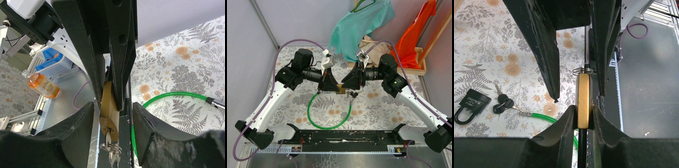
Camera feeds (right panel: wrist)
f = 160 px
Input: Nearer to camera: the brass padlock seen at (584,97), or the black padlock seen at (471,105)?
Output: The brass padlock
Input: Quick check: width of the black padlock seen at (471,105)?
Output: 5.3 cm
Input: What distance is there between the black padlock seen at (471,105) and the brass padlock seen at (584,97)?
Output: 39.6 cm
